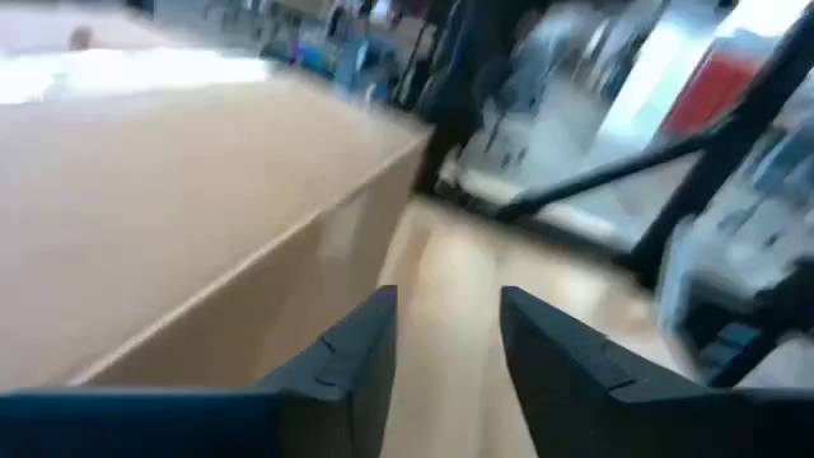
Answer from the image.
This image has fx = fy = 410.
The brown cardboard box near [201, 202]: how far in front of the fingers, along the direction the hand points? About 6.1 centimeters.
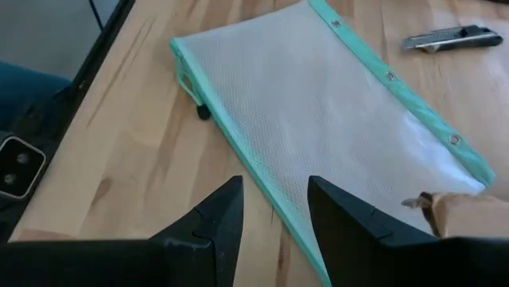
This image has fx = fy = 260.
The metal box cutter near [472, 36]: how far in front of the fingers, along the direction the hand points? About 30.8 centimeters.
